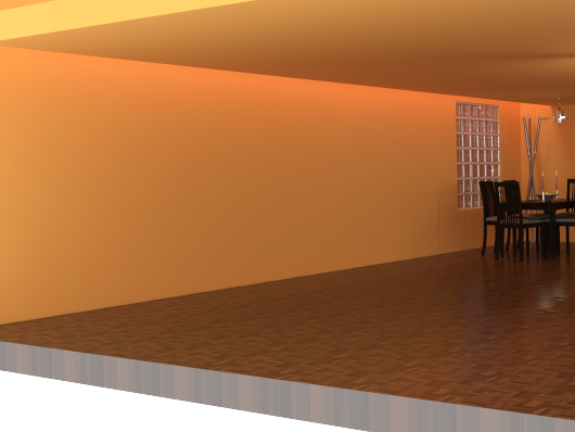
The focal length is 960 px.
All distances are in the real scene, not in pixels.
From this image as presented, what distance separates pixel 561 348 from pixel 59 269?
348 cm

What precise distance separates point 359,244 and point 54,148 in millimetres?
3648

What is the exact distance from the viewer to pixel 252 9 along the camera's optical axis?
15.1 ft

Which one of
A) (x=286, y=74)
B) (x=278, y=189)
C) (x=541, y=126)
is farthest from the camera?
(x=541, y=126)

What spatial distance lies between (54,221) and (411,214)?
4516 millimetres

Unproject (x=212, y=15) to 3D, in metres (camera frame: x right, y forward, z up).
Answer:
(-0.37, 4.78, 0.99)

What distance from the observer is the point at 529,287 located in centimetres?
742

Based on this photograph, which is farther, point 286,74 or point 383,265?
point 383,265

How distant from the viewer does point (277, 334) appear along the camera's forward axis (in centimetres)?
559

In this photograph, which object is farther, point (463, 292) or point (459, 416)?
point (463, 292)

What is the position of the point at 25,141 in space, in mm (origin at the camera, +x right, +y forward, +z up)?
(-1711, 6466, 491)

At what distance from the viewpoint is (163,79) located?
7389 mm

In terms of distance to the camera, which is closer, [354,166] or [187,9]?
[187,9]

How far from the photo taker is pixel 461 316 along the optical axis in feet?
19.8

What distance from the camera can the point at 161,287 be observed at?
740 centimetres

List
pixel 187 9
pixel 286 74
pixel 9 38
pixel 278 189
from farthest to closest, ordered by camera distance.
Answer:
pixel 278 189 → pixel 286 74 → pixel 9 38 → pixel 187 9

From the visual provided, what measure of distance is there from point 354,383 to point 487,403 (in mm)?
670

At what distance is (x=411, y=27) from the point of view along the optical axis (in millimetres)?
5222

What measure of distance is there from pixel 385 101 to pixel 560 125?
3174mm

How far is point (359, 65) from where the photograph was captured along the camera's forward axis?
7069 millimetres

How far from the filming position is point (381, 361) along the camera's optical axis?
469 centimetres

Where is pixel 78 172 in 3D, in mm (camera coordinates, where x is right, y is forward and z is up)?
(-1438, 6800, 307)

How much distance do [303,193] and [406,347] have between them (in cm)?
382
